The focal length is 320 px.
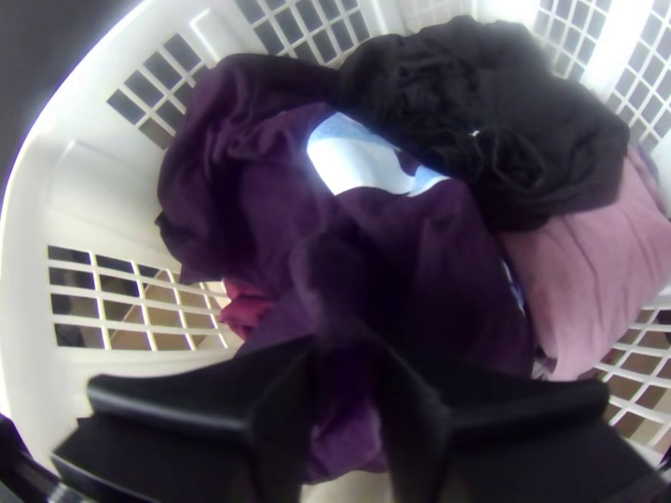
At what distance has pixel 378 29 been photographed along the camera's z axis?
26.8 centimetres

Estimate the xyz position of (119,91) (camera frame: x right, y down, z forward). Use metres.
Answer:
(-0.172, -0.127, 0.190)

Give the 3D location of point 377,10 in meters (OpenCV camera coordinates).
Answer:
(0.039, -0.237, 0.249)

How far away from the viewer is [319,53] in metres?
0.266

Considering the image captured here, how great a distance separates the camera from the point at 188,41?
19.5cm

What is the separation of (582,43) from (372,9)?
0.685 ft

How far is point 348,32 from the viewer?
260mm

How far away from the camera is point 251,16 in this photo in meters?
0.206

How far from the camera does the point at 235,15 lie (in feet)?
0.651

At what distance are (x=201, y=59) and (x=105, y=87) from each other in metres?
0.083

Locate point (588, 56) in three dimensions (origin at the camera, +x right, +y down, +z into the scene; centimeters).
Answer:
(23.3, -18.5, 18.6)

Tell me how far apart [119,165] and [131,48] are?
0.335 feet

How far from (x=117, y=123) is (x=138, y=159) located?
0.041 meters

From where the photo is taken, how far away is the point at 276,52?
0.244 metres

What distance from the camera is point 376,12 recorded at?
252mm

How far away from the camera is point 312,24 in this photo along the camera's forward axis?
0.239 metres
